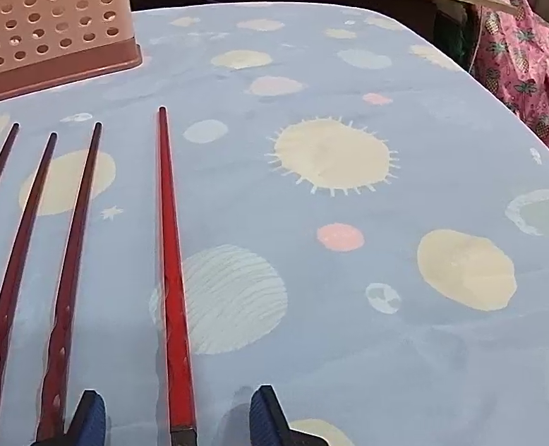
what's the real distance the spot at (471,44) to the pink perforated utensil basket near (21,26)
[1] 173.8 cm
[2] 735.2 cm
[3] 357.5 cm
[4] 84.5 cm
[4]

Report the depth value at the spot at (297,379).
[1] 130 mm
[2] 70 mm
[1]

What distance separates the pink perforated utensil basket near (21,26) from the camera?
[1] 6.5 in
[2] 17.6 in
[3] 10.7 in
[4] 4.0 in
[3]

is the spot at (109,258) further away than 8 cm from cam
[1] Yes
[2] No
[1]

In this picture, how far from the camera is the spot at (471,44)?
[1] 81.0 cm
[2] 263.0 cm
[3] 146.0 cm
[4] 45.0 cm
[1]

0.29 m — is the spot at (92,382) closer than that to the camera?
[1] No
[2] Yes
[2]

